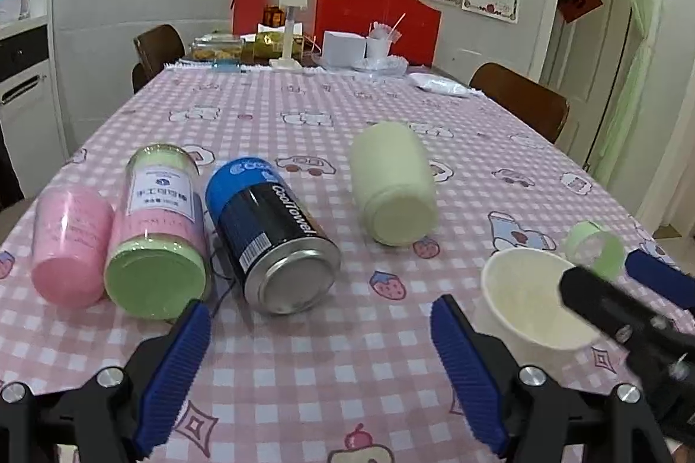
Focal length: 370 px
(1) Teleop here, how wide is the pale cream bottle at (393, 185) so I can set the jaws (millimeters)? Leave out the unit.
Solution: 72
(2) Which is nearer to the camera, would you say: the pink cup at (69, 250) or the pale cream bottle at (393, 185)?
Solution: pink cup
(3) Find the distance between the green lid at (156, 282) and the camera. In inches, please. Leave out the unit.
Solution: 7.8
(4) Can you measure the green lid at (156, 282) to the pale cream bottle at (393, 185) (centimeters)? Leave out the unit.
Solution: 18.4
